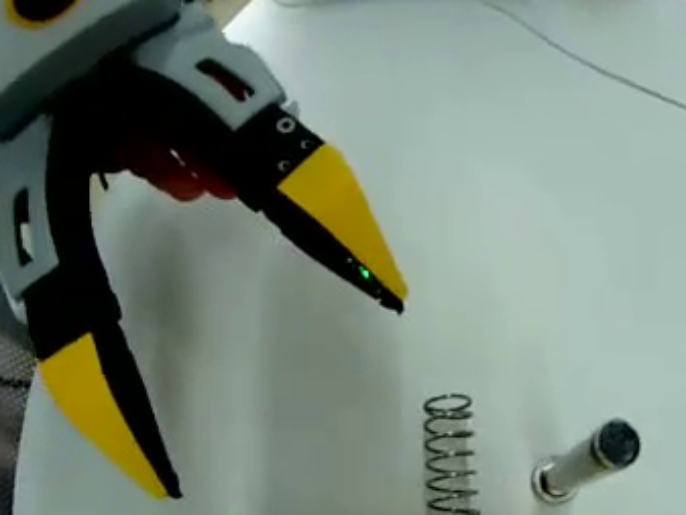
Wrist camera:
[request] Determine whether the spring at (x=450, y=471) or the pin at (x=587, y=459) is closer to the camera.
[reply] The pin.
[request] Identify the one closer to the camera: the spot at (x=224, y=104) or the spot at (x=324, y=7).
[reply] The spot at (x=224, y=104).
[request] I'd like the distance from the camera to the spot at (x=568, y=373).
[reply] 13.5 centimeters.
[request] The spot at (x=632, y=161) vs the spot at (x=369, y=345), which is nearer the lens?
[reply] The spot at (x=369, y=345).
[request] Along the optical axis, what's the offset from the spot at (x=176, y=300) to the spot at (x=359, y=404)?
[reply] -4.7 centimeters.
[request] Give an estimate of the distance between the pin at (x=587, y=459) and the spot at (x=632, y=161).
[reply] 19.1 centimeters.
